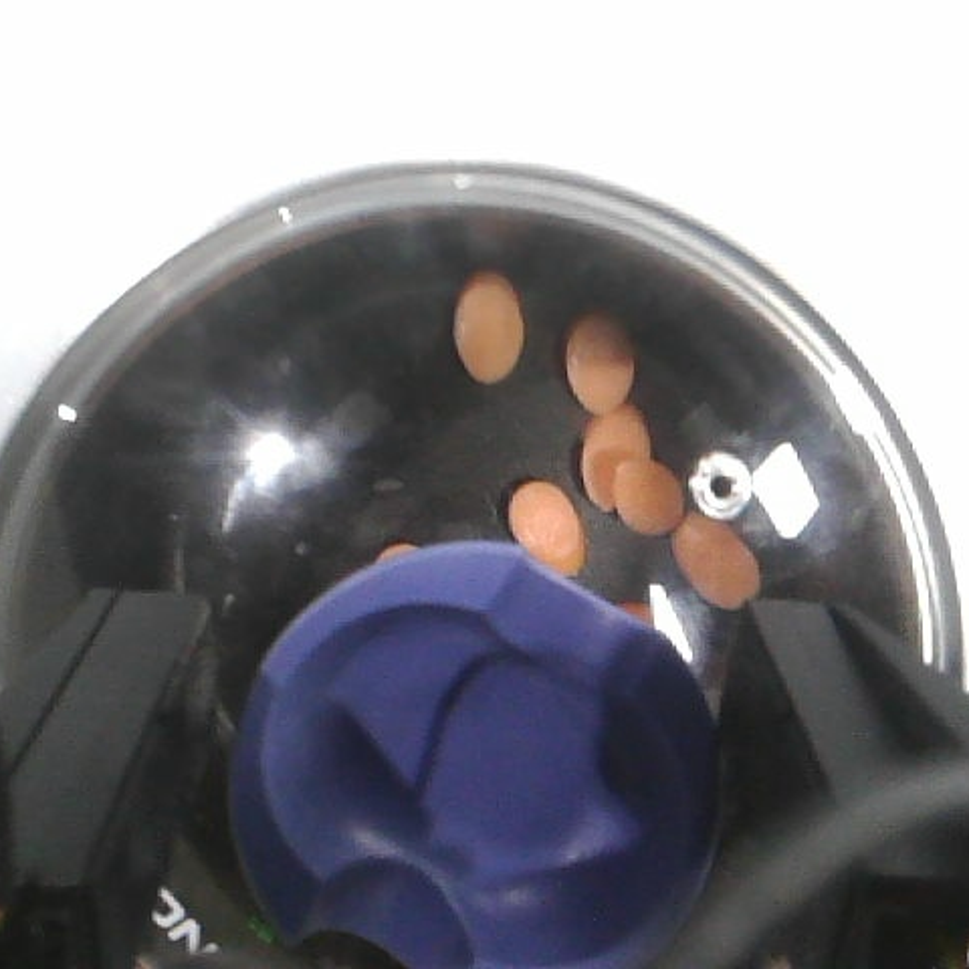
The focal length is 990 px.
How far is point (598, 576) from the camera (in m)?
0.236
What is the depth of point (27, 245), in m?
0.241
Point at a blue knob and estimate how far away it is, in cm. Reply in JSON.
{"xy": [475, 758], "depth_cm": 10.6}
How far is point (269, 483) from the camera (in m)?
0.238
